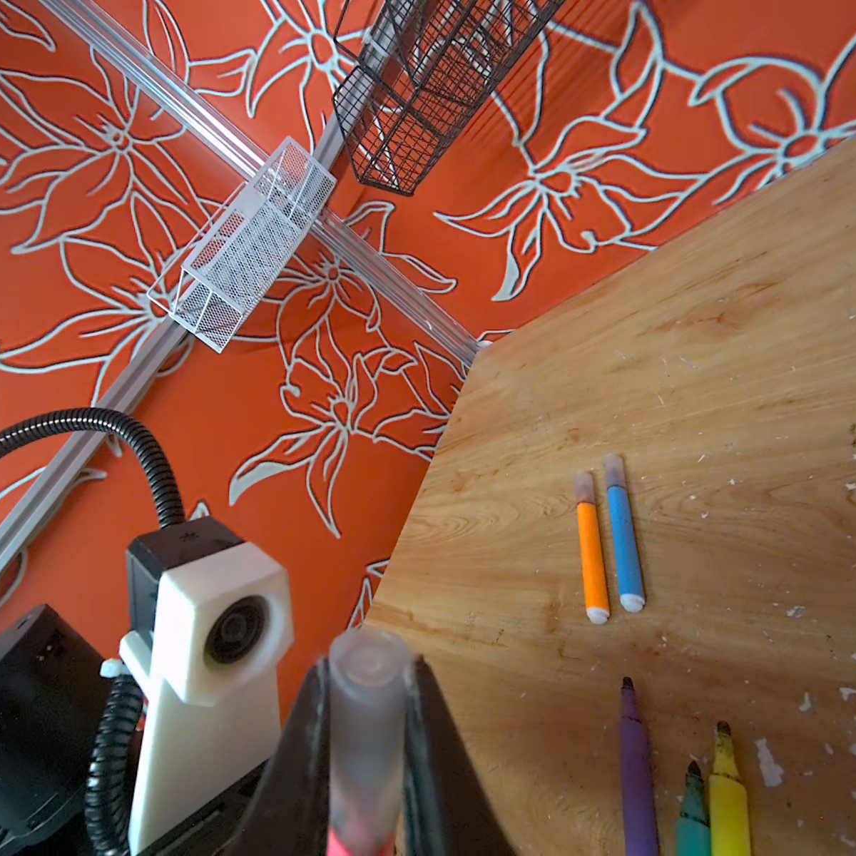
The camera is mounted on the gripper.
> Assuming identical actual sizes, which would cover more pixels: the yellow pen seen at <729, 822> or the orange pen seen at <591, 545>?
the yellow pen
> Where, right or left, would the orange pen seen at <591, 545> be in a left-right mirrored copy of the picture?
left
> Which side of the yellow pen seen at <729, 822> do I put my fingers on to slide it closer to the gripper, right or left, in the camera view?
right
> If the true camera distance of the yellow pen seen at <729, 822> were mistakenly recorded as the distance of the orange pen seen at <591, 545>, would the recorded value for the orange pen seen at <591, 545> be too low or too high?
too low
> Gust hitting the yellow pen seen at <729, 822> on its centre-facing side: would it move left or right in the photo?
right
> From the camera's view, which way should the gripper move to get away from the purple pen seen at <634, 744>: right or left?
left
